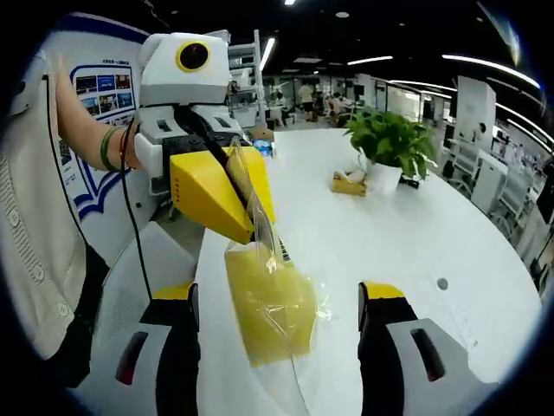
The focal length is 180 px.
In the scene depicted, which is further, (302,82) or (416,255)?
(302,82)

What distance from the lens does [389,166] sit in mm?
549

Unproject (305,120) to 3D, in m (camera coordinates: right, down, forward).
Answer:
(0.883, -2.682, 5.271)

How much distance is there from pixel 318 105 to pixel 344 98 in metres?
0.887

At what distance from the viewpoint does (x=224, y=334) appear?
280 millimetres

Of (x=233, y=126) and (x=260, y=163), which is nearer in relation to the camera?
(x=260, y=163)

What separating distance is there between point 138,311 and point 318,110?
6109 mm

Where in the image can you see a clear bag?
(277, 303)

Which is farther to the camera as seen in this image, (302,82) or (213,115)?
(302,82)

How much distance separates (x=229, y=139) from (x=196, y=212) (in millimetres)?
48

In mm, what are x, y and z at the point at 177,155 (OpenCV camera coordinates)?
(-45, -22, 70)

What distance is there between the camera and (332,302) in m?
0.327

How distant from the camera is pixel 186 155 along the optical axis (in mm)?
73

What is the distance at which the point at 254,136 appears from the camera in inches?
49.36

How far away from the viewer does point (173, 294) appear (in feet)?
0.275

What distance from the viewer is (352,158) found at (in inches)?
38.31

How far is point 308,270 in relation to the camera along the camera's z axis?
40.1 cm

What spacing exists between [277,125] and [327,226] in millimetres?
4996
